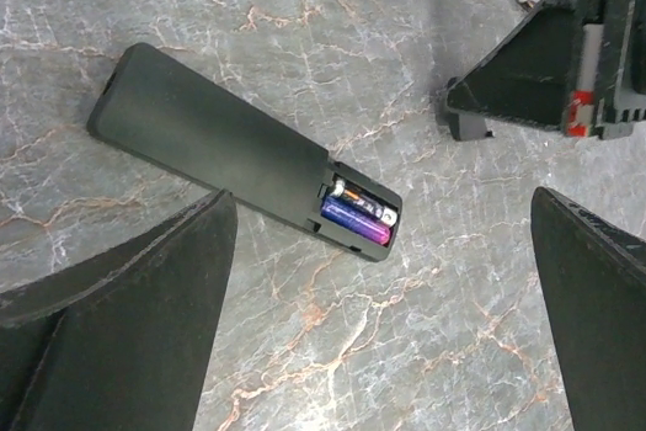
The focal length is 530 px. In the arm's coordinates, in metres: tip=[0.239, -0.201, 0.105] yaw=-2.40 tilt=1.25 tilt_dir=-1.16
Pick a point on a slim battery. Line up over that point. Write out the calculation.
Slim battery: at (336, 209)
Spot straight below the gripper: (218, 222)
Offset right in the image: about 0.052 m
Offset up in the image: about 0.008 m
Image right, in the arm's axes = (cos(yaw), sin(yaw)) = (cos(-2.40), sin(-2.40)) = (-0.737, -0.675)
Image up, in the arm's axes = (-sin(yaw), cos(yaw)) = (0.675, -0.737)
Move = offset right * image right + offset up * image up = 0.052 * (-0.737, -0.675) + 0.008 * (0.675, -0.737) = (-0.033, -0.041) m
Target = tip + move = (0.239, -0.201) + (-0.033, -0.041) = (0.206, -0.242) m
Distance to move = sqrt((-0.033)^2 + (-0.041)^2) = 0.053 m
Already lined up (within 0.02 m)? 0.053 >= 0.02, so no
